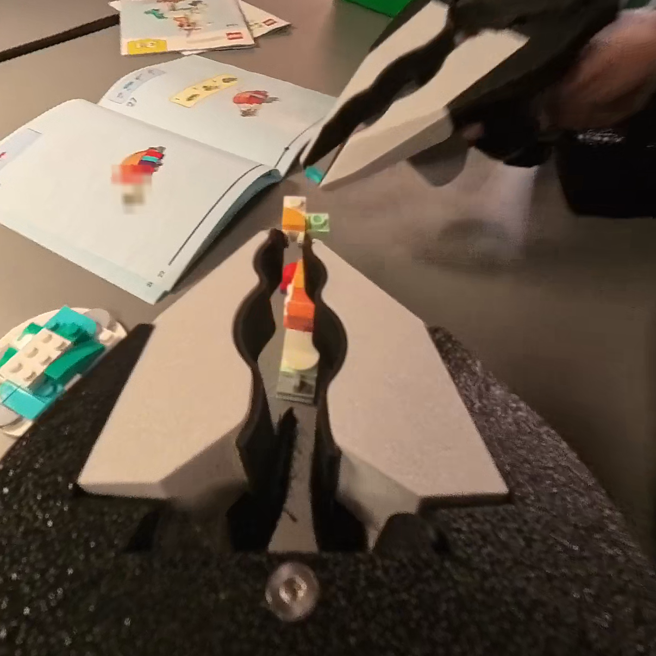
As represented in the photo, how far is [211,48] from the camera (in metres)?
0.388

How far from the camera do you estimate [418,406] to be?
81 millimetres

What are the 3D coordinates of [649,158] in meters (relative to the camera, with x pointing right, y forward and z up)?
(0.167, 0.243, 0.092)

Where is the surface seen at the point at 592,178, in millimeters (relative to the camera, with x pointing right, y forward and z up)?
(154, 270, 91)

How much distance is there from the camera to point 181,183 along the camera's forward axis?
0.246m

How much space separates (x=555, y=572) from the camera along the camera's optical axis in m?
0.061

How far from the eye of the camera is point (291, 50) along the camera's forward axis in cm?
40.5

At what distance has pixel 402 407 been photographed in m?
0.080

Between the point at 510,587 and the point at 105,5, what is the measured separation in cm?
61.3

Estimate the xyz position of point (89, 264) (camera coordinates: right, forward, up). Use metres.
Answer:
(-0.131, 0.222, 0.035)

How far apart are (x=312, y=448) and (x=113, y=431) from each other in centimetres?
11.9

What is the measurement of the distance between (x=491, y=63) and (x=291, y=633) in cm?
20.5

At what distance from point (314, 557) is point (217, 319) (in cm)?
5.5

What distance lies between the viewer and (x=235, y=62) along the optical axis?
15.02 inches

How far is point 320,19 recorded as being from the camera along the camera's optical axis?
0.460 m

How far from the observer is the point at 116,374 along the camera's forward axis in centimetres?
8.0

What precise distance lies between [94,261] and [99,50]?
0.943ft
